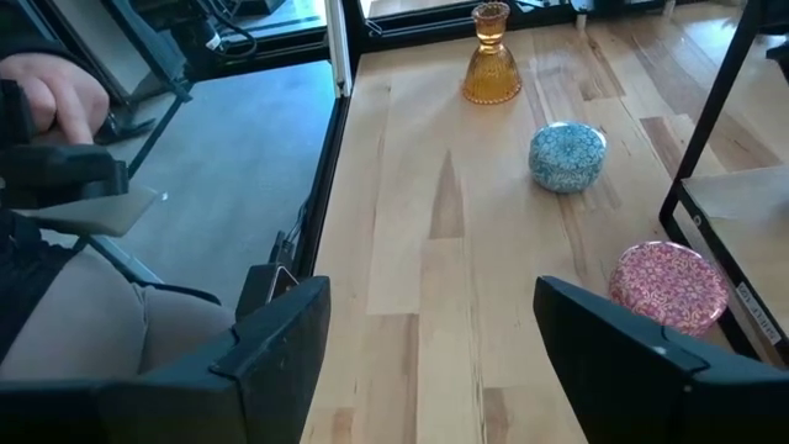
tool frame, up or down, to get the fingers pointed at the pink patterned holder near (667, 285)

For pointing at the pink patterned holder near (667, 285), the required vertical shift in the gripper frame is down.

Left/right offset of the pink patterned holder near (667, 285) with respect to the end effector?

For the pink patterned holder near (667, 285): 15.6 cm to the right.

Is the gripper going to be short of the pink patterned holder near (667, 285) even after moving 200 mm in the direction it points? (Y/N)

N

